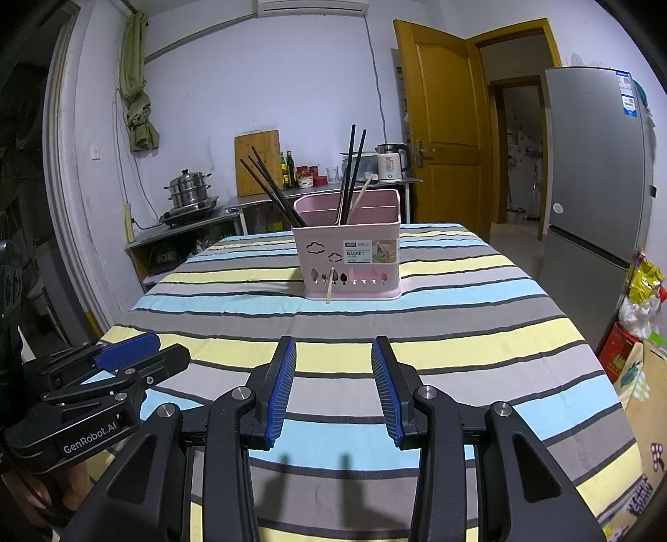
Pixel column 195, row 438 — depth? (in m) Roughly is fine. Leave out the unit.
0.06
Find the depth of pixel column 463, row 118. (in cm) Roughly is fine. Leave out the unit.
145
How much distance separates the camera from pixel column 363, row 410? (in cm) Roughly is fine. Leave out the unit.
20
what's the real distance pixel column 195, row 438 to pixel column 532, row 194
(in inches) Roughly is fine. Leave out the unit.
176
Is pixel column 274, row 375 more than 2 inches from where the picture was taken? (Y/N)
Y.
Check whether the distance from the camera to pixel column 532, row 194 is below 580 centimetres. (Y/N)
Y.
